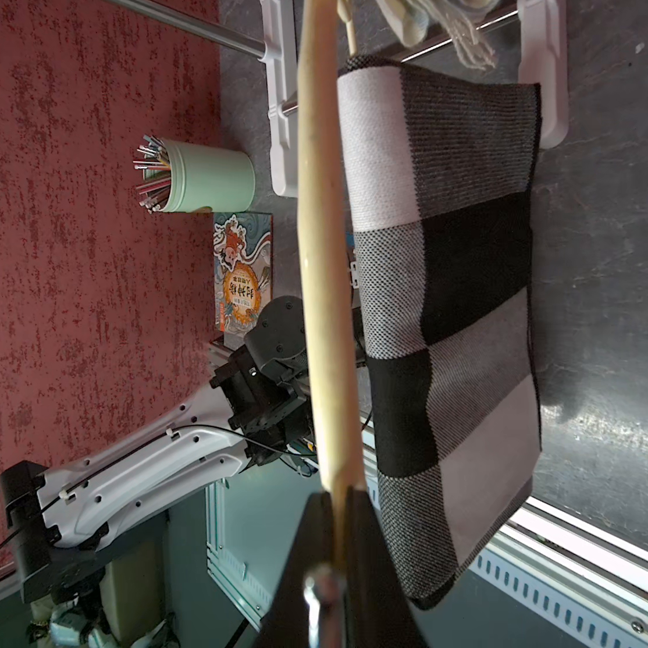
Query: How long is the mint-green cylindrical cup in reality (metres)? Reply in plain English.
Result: Somewhere around 0.146 m.
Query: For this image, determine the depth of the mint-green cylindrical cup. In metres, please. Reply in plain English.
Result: 0.646 m.
